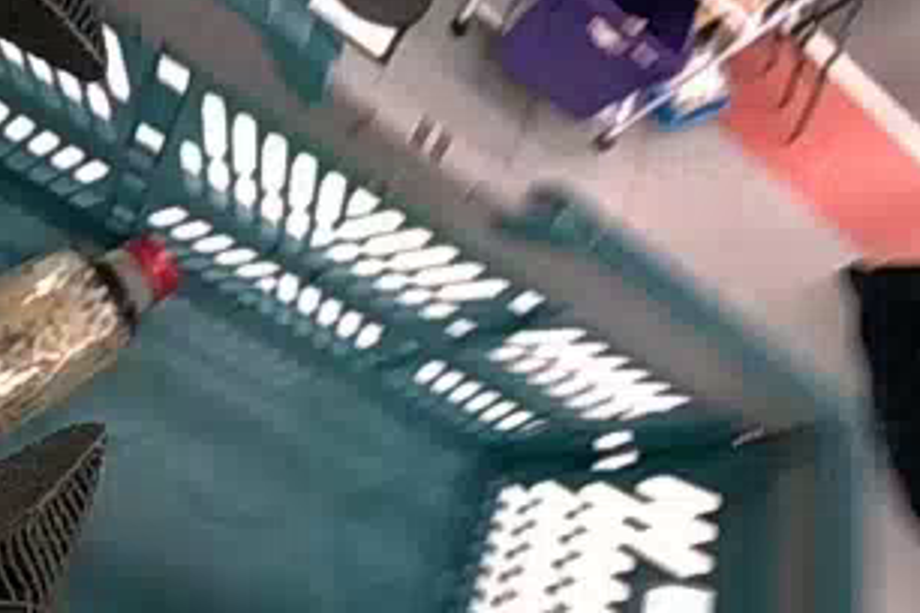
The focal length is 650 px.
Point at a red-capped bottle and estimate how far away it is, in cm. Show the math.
Position in the image: (1, 356)
Edge pixels: (6, 273), (74, 390)
Apparent size = sqrt((74 - 6)**2 + (390 - 273)**2) = 135 px
True size ~ 6.6 cm
Distance = focal length * true size / apparent size = 650 * 6.6 / 135 = 31.8 cm
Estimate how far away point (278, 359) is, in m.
0.430
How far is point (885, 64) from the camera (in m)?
2.438
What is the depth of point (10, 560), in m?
0.131
